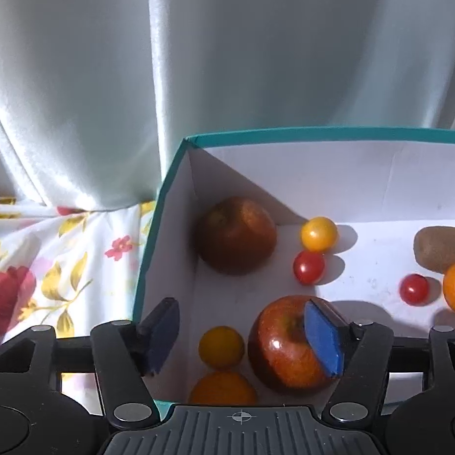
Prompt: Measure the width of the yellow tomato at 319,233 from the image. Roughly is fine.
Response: 3 centimetres.

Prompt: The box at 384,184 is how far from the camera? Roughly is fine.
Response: 31 centimetres.

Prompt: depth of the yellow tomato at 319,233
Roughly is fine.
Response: 31 centimetres.

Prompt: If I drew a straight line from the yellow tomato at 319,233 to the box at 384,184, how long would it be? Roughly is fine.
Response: 8 centimetres.

